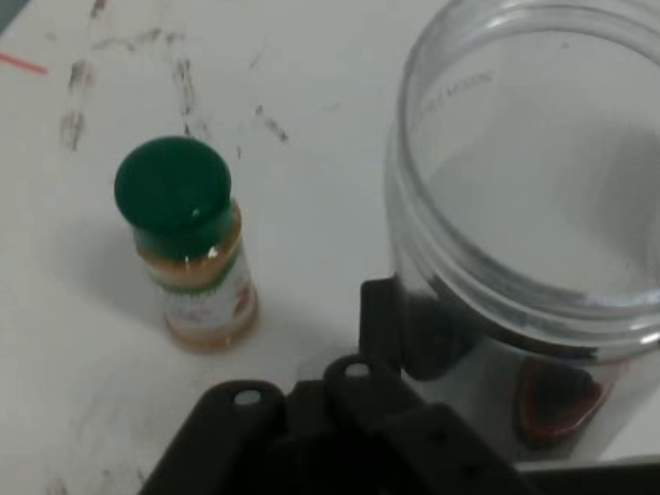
Question: I want to know how far the small green-capped spice bottle at (186, 244) is from the camera. In cm, please. No need to be exact.
Answer: ~30 centimetres.

Question: I want to know how far pixel (72, 118) is from the camera. In cm, please. No need to be exact.
Answer: ~44 centimetres.

Question: I want to know how far pixel (239, 354) is from the camera. In cm, please. No need to be exact.
Answer: ~38 centimetres.

Question: I want to know how far pixel (9, 390) is from the camera. In cm, please. No need to be exact.
Answer: ~37 centimetres.

Question: I want to know how far pixel (130, 313) is from the camera. In cm, please. No need to be exact.
Answer: ~39 centimetres.

Question: I want to know how far pixel (221, 28) is from the camera. In cm, please. No need to be exact.
Answer: ~46 centimetres.

Question: Find the depth of pixel (466, 483). In cm, please. No need to be exact.
Answer: ~11 centimetres.

